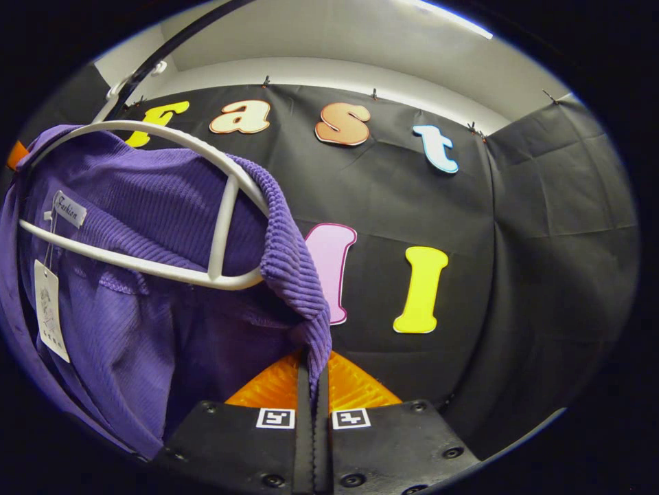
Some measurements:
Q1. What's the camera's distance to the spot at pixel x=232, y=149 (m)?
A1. ~0.60 m

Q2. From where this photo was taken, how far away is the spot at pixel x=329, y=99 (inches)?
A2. ~28 in

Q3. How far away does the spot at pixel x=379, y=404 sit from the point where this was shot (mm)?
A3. ~70 mm

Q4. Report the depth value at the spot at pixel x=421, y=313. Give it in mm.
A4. ~601 mm

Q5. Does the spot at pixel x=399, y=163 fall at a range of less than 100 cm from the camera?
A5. yes

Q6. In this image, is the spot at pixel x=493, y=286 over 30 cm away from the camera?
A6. yes

